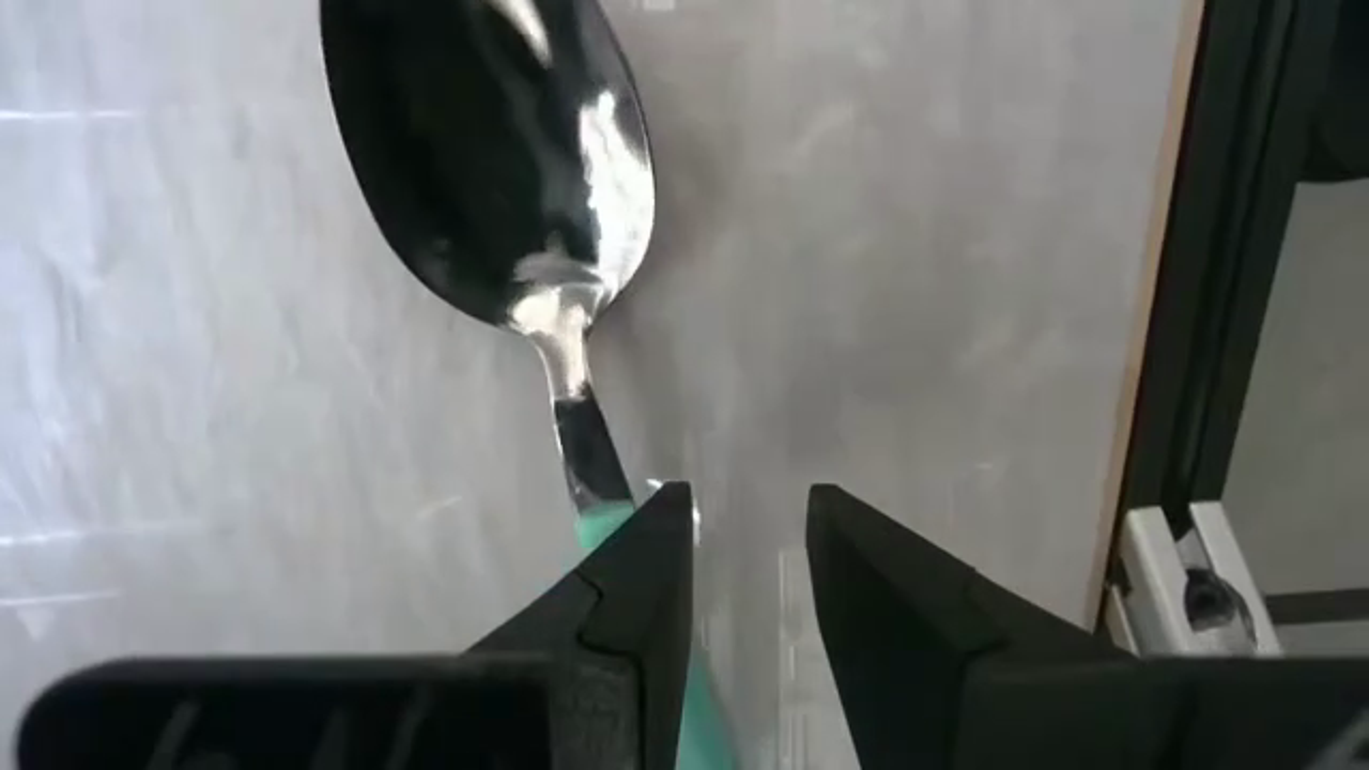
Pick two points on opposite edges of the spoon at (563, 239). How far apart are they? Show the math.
Physical size ≈ 3.3 cm
Edges: (426, 285), (653, 209)
Size in the image = √((653 - 426)² + (285 - 209)²) = 239 px
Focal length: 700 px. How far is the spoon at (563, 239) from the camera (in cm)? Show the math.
Depth = focal length · physical size / size in the image = 700 · 3.3 / 239 = 9.7 cm
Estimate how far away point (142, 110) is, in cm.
9.5
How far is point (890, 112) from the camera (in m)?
0.10
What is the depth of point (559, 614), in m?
0.07
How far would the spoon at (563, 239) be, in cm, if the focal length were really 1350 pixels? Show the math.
Depth = focal length · physical size / size in the image = 1350 · 3.3 / 239 = 18.6 cm
